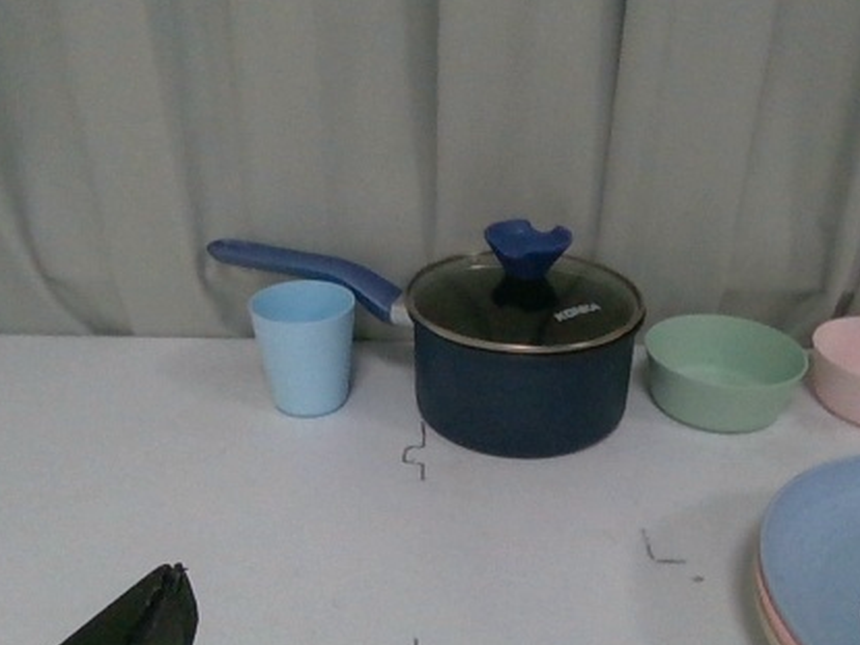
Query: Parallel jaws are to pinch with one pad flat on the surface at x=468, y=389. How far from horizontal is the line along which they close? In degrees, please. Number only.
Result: 8
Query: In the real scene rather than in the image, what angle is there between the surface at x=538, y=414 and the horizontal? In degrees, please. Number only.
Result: 82
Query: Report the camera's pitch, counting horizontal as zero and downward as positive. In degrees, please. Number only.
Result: 25
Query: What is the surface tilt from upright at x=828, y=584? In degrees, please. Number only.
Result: 69
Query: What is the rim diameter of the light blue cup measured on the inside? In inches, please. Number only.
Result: 2.6
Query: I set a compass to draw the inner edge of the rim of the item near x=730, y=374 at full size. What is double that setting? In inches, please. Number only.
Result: 4.3
